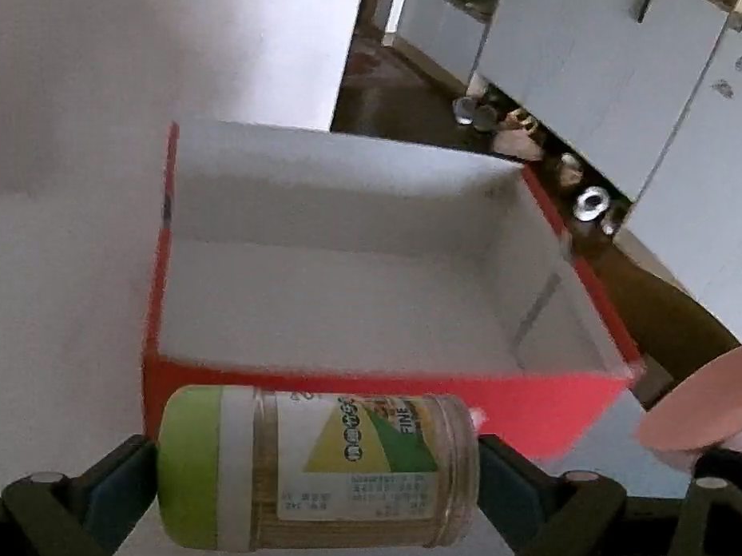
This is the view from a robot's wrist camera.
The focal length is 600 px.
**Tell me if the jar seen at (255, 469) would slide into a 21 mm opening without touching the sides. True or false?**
false

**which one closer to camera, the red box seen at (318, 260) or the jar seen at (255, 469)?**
the jar

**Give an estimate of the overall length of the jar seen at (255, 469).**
66 mm

